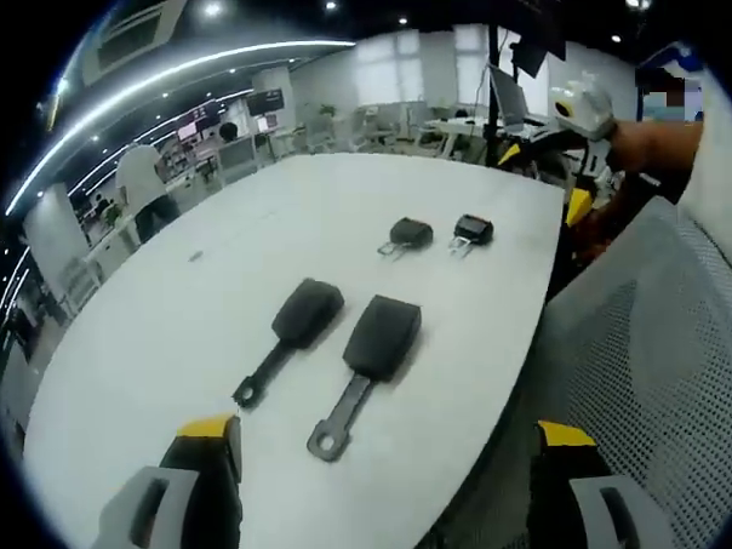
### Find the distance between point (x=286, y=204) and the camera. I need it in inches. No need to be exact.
24 in or so.

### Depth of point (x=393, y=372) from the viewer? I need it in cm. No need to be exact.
Approximately 21 cm.

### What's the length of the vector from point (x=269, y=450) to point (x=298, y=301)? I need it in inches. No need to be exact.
Roughly 6 in.

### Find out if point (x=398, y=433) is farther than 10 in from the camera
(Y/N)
N

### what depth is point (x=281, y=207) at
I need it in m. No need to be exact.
Its depth is about 0.59 m.

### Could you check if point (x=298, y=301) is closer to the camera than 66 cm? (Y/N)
Y

